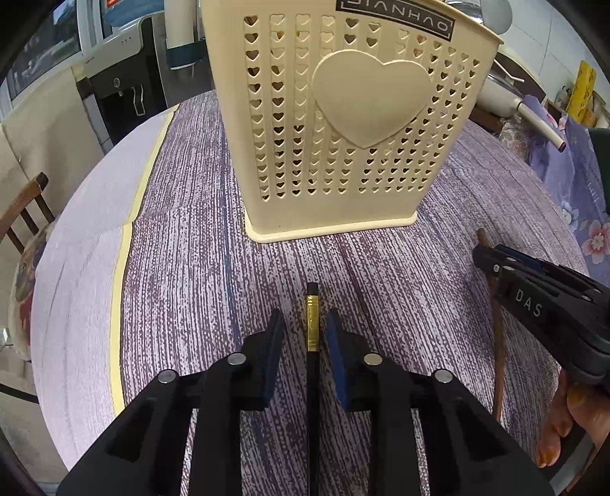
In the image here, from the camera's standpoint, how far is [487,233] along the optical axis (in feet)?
0.558

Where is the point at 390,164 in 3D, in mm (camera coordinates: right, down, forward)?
(47, -51, 117)

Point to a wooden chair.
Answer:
[23, 213]

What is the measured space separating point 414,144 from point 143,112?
29.54 inches

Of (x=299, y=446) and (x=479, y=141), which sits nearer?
(x=299, y=446)

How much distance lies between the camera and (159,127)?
0.861 ft

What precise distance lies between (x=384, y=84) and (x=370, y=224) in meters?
0.102

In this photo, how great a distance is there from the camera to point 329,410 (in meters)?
0.102

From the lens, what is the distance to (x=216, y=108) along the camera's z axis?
0.932ft

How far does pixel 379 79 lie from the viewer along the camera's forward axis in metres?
0.072

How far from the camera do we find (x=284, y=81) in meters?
0.070

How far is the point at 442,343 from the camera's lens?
4.75 inches

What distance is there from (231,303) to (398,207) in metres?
0.128

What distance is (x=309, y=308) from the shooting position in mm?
127

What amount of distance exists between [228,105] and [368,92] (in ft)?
0.188

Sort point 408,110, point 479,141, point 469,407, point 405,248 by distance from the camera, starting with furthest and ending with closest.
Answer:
point 479,141 → point 405,248 → point 408,110 → point 469,407

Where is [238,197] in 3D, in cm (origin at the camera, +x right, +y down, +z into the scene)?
(-5.4, -4.7, 17.8)

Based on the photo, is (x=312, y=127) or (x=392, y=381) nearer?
(x=392, y=381)
